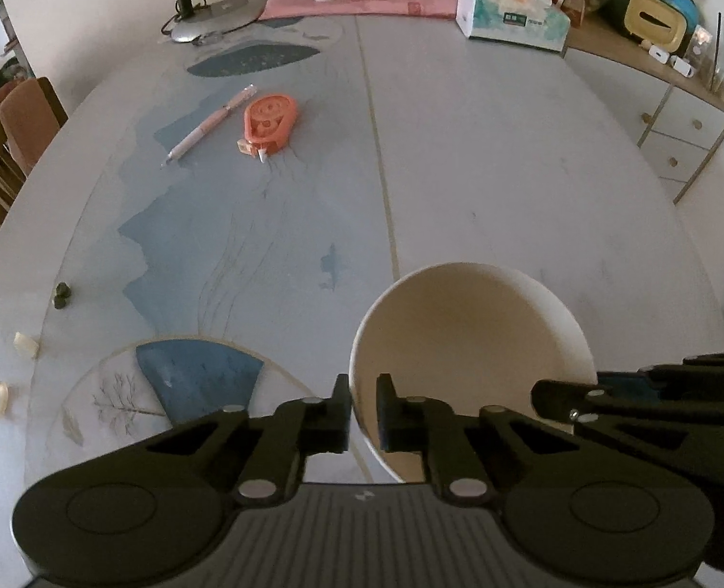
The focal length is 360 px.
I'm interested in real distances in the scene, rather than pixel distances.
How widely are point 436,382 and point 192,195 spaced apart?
23.5 cm

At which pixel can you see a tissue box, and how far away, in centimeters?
[511, 20], 37.0 centimeters

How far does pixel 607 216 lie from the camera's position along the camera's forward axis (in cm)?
25.2

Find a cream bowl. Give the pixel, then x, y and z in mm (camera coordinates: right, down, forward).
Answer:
[468,332], at (55, 20, 179)

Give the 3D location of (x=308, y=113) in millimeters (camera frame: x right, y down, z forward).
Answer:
(-52, -174, 313)

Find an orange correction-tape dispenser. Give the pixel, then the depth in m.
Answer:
(269,123), 0.288 m

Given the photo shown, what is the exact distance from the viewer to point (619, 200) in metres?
0.263

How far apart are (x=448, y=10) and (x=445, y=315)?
556 mm

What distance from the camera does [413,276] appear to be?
159 millimetres

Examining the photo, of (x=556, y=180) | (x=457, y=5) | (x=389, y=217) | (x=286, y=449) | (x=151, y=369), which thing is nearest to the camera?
(x=286, y=449)

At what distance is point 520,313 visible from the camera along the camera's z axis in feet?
0.551

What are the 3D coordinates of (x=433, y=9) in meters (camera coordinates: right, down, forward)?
(0.116, -0.466, 0.443)

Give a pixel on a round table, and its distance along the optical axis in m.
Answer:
[463, 159], 0.279 m

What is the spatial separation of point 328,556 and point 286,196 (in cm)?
25.0

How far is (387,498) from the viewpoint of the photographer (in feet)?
0.188

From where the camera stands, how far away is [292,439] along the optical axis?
7.9cm

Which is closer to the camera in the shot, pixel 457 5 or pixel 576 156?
pixel 576 156

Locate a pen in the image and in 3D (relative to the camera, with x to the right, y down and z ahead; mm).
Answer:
[212, 122], at (-149, -171, 306)

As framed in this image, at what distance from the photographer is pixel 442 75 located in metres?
0.352

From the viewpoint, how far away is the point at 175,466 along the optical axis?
61mm

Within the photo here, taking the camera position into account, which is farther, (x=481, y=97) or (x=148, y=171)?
(x=481, y=97)

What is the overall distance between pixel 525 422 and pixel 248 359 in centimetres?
16.2
